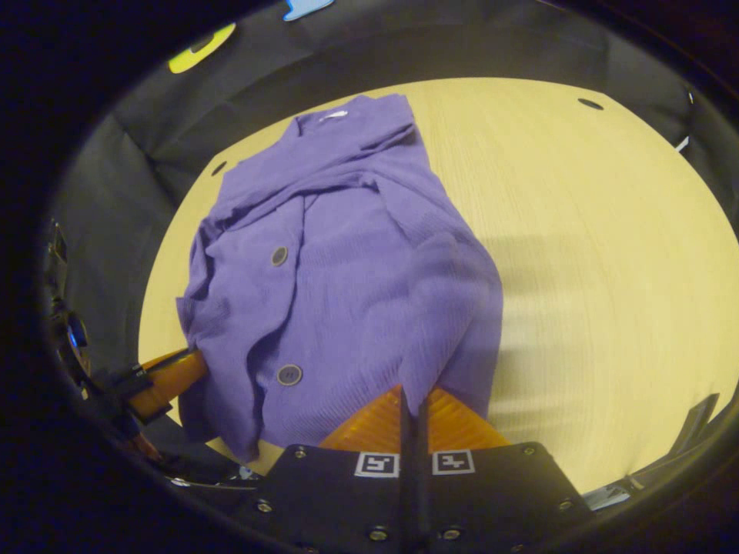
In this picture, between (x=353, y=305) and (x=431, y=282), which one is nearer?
(x=431, y=282)

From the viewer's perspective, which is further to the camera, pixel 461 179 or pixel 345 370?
pixel 461 179

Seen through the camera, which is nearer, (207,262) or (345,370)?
(345,370)

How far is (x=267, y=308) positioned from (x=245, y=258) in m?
0.08

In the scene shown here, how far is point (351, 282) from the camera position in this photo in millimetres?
195

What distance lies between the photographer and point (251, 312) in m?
0.23

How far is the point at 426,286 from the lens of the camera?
14.7 cm

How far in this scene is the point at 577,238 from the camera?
0.471 feet

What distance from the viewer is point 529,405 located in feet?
0.38

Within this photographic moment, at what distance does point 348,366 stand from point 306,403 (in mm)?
47

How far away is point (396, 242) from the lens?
19.2 centimetres

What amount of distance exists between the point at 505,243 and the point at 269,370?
231 millimetres

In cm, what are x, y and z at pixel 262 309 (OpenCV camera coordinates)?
(-10.4, 3.4, 22.0)

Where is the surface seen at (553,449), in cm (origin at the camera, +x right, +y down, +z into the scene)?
(11.6, 13.5, 9.0)

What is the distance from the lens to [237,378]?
19.4 cm

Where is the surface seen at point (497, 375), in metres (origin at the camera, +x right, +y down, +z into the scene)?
(0.080, 0.073, 0.132)

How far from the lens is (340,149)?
256 mm

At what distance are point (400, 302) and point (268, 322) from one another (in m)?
0.12

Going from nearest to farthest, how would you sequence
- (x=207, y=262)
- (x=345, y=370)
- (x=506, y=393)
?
(x=506, y=393) < (x=345, y=370) < (x=207, y=262)

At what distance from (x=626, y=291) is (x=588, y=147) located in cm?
21.6

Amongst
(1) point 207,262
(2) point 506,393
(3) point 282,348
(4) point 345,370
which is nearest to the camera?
(2) point 506,393

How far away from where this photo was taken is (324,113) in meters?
0.38

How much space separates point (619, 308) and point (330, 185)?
0.29 metres
